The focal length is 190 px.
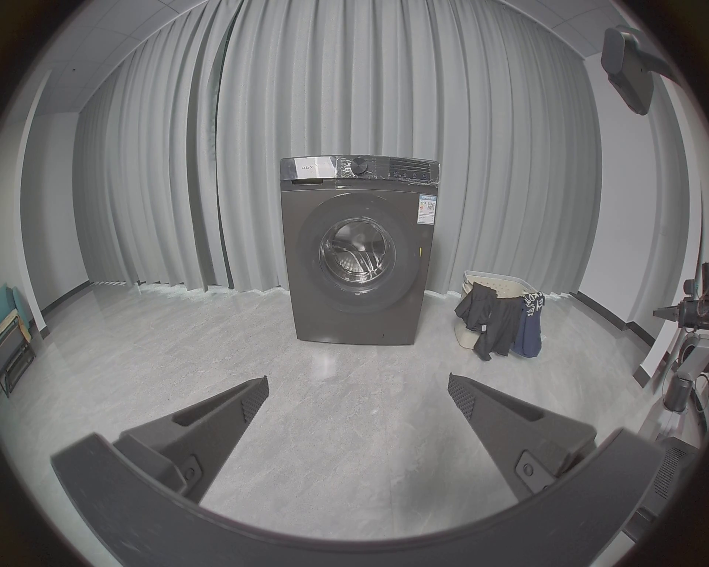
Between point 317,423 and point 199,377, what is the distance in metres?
0.58

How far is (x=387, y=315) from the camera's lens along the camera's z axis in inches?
33.51

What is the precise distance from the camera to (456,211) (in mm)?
1175

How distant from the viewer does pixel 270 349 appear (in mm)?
892

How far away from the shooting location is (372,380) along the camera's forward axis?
0.74 m

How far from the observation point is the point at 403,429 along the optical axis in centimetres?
54.2

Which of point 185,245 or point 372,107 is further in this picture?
point 185,245

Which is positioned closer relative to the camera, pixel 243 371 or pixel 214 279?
pixel 243 371

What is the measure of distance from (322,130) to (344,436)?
1577mm

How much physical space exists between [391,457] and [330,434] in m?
0.21

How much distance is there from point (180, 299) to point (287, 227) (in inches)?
54.08

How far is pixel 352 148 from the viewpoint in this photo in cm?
108.8

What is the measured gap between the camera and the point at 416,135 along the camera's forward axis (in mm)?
1027

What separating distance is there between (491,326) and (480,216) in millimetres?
831

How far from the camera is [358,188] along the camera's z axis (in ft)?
2.12

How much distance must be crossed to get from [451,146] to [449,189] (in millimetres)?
299

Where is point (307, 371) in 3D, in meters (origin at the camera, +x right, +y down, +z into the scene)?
(-0.205, 0.386, 0.775)

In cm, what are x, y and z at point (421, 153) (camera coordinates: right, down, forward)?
(43.6, -83.6, 105.9)

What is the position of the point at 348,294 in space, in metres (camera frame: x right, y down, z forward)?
(-0.023, 0.048, 0.794)

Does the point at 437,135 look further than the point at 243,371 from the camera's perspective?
Yes

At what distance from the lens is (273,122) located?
3.102ft

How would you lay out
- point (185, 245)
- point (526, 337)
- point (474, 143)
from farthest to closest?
point (185, 245) → point (474, 143) → point (526, 337)

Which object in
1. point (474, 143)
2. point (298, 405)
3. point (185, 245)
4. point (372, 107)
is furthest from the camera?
point (185, 245)
